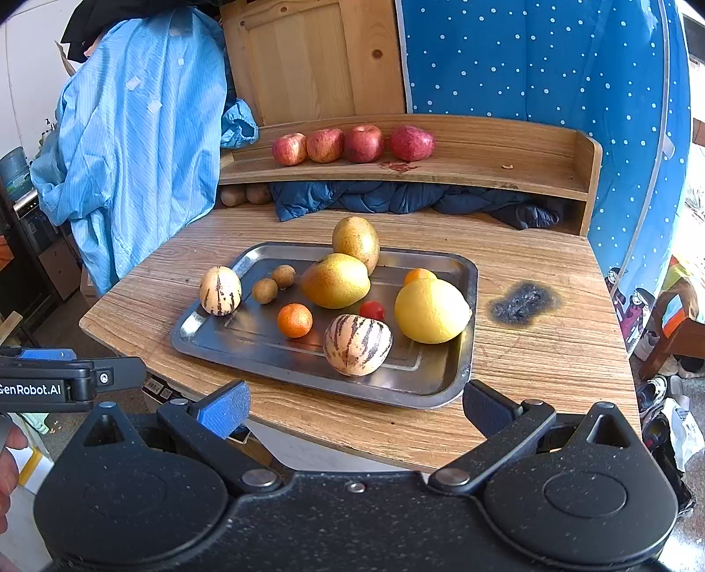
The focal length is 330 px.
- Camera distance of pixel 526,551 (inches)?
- 1.4 inches or so.
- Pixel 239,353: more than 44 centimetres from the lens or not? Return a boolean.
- False
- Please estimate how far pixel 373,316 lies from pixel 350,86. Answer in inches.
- roughly 16.9 inches
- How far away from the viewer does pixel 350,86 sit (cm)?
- Approximately 48.5 centimetres.
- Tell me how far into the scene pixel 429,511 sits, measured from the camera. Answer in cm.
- The depth is 4.8 centimetres.
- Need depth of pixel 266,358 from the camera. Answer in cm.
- The depth is 29.7 centimetres.
